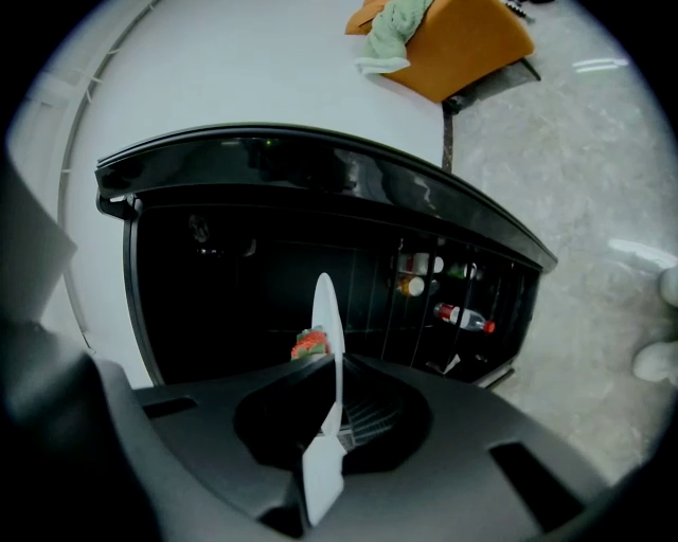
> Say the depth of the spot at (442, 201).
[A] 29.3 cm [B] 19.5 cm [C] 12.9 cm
C
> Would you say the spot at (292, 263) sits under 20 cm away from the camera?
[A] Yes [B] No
B
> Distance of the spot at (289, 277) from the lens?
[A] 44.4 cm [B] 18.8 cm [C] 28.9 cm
A
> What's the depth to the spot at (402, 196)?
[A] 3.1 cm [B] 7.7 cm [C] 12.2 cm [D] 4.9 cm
C
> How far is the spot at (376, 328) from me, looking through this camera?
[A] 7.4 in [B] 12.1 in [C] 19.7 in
C
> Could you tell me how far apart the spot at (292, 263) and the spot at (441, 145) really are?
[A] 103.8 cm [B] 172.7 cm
A
